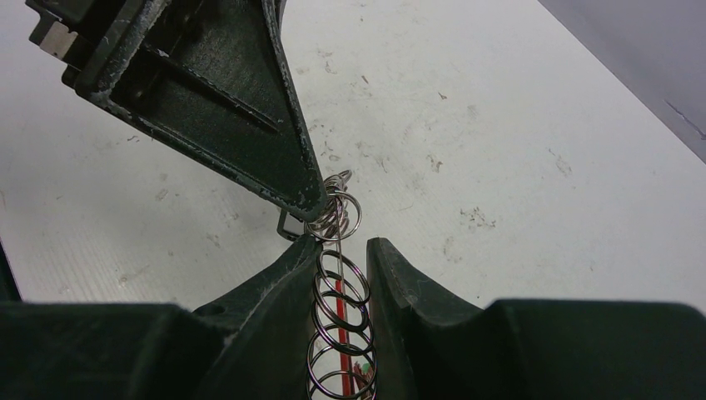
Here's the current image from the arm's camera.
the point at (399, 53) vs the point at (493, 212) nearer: The point at (493, 212)
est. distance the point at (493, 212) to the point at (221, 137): 30.7 cm
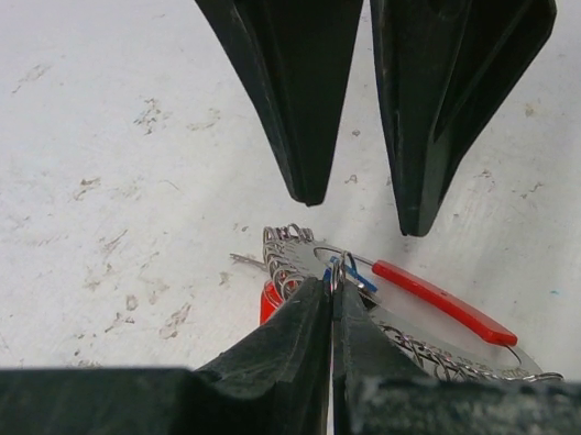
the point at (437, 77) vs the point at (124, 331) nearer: The point at (437, 77)
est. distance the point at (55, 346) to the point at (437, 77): 25.9 cm
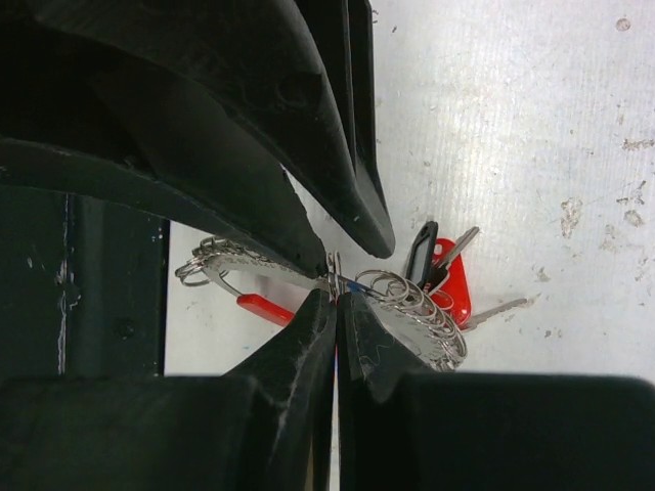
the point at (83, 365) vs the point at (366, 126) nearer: The point at (366, 126)
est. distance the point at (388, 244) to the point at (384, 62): 14.3 cm
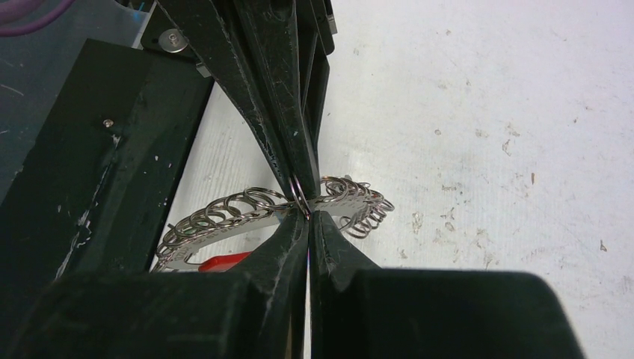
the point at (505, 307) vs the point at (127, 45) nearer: The point at (505, 307)
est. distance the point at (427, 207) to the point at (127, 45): 34.9 cm
